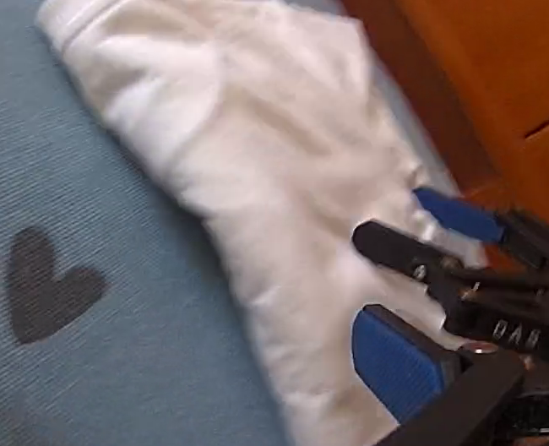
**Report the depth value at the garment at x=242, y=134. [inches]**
It's 9.6 inches away.

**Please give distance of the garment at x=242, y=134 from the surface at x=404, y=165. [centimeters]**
Straight line: 16.2 centimeters.

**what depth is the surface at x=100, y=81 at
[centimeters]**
The surface at x=100, y=81 sits about 22.6 centimeters away.

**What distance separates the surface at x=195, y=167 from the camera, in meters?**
Roughly 0.231 meters.

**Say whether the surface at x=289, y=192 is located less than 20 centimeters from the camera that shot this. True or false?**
False

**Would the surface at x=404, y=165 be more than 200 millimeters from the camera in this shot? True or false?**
True

